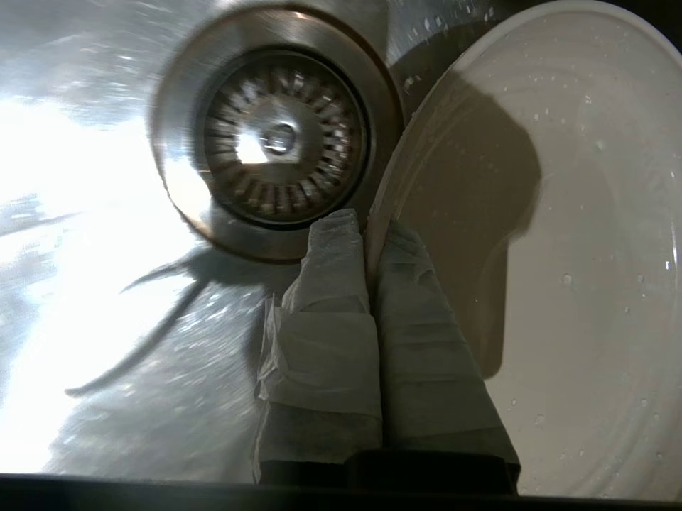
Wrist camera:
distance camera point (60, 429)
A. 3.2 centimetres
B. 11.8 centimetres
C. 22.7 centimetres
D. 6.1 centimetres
C. 22.7 centimetres
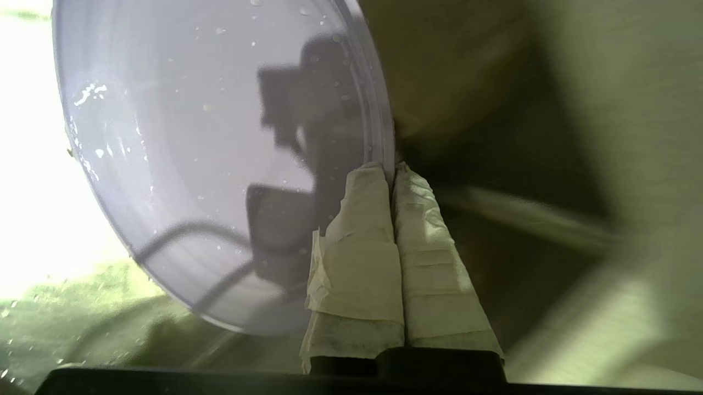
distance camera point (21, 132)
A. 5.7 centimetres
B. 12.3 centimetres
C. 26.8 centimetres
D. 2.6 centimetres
C. 26.8 centimetres
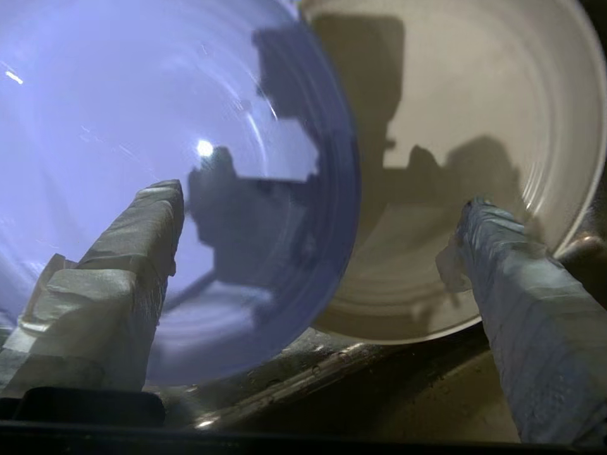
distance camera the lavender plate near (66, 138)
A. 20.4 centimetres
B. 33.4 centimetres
A. 20.4 centimetres
